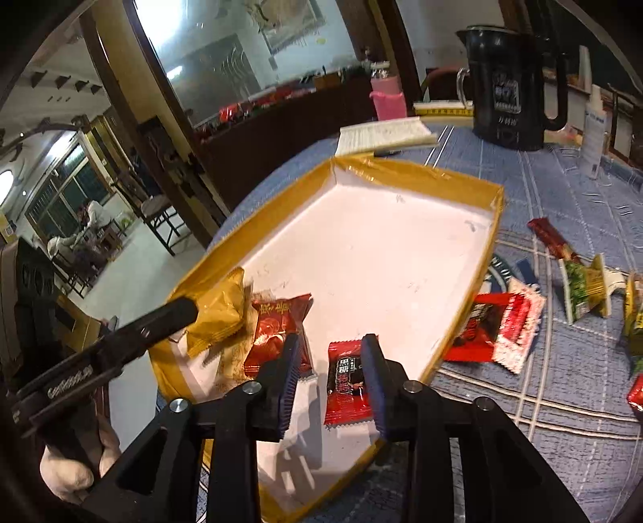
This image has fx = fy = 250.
From this vantage point, how far off is the red-and-white packet at pixel (x=519, y=325)? (in m) Round it. Digits only.
0.13

Let me know the depth of the small red-and-black packet at pixel (x=345, y=380). (in m) Round it. Digits only.
0.15

Which one is farther, camera-wise: the point at (x=414, y=135) or the yellow snack packet at pixel (x=219, y=311)?
point at (x=414, y=135)

Check which of the point at (x=390, y=312) and the point at (x=508, y=321) is farther from the camera.
point at (x=390, y=312)

How much greater is the camera distance to the point at (x=375, y=311) than to the point at (x=468, y=379)? (in m) Round it. Digits only.
0.05

Estimate the real-world distance between the point at (x=375, y=311) and the red-and-white packet at pixel (x=519, y=325). (in m) Round it. Digits only.
0.11

From the camera, how far is the point at (x=186, y=169)? (in m) Round it. Digits only.
1.04

